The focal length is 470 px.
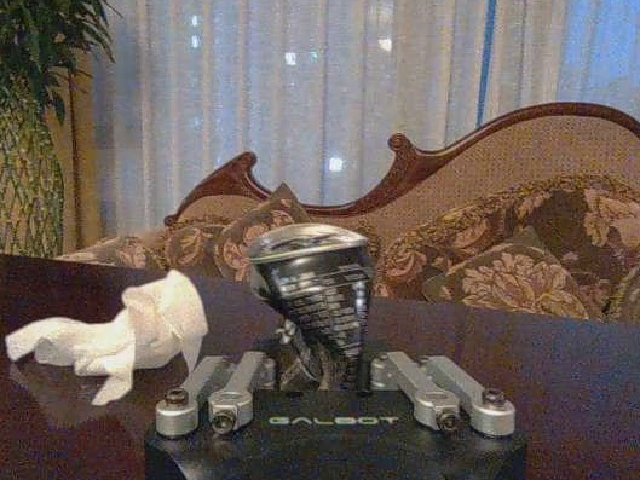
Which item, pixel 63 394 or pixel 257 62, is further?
pixel 257 62

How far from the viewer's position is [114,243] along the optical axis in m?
1.549

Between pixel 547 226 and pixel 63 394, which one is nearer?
pixel 63 394

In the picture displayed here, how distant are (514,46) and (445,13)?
33.1 cm

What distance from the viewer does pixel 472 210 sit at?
4.621 feet

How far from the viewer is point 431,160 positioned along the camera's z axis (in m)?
1.651

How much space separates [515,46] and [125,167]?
6.770ft

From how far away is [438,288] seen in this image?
1.290 m

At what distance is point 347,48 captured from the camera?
88.56 inches

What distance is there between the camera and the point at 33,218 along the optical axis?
2025 millimetres

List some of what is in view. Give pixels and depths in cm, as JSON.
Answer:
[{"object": "white paper wad", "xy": [120, 331], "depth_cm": 28.0}]

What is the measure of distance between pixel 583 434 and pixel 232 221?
1.354 metres

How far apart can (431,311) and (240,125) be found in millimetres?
2191

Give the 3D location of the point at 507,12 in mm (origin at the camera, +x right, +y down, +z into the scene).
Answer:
(807, -982, 2074)

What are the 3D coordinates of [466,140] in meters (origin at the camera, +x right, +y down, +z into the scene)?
(0.488, -0.332, 1.610)

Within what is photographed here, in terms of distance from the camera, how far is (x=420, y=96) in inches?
87.00

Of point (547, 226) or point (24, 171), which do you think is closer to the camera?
point (547, 226)

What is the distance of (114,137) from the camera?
2.594 meters
